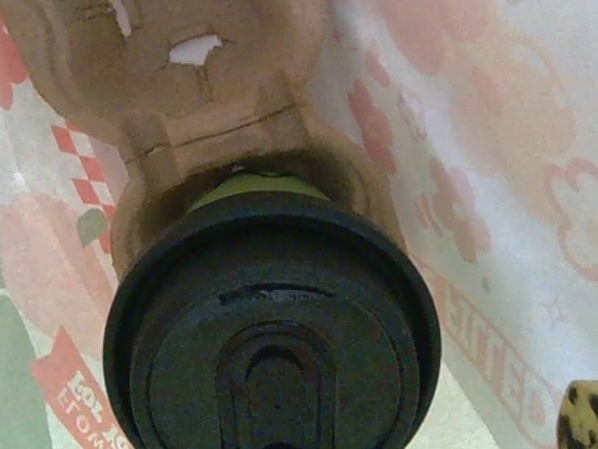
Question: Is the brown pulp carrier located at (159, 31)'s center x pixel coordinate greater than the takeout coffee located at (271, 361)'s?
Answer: No

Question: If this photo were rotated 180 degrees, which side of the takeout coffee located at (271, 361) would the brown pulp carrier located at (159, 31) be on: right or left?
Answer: Right

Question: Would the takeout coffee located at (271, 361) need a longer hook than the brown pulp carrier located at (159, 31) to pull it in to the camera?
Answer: No

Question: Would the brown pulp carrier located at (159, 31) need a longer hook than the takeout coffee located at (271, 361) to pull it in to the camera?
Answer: Yes

